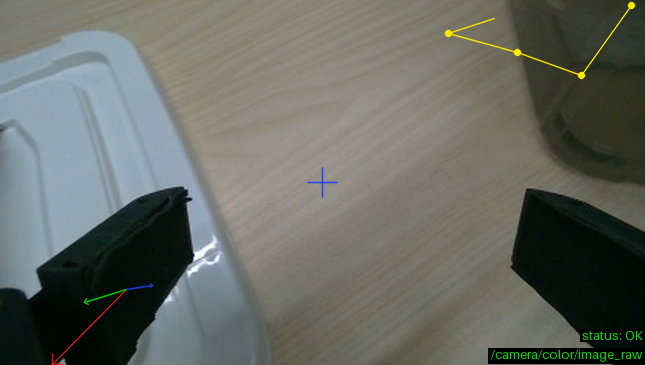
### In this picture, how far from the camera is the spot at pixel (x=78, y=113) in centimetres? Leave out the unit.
17.7

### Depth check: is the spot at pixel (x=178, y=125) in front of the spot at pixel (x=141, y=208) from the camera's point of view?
Nope.

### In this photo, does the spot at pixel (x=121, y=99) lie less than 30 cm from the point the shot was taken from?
Yep.

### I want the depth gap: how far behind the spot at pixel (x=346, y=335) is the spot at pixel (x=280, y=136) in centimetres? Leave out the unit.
4.7

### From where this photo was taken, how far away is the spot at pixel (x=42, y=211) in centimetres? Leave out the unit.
15.4

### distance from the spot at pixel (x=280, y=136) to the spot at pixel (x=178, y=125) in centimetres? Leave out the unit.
5.5

